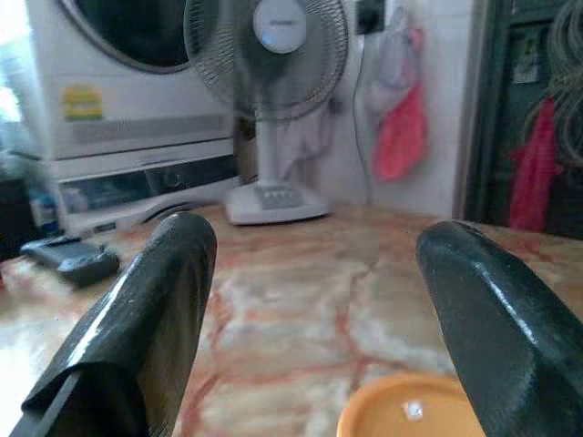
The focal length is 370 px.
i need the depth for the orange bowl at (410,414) 26.3 cm
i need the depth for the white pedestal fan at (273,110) 85.6 cm
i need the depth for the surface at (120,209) 100.0 cm
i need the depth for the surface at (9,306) 50.9 cm
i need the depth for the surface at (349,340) 41.9 cm
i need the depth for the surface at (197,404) 33.4 cm
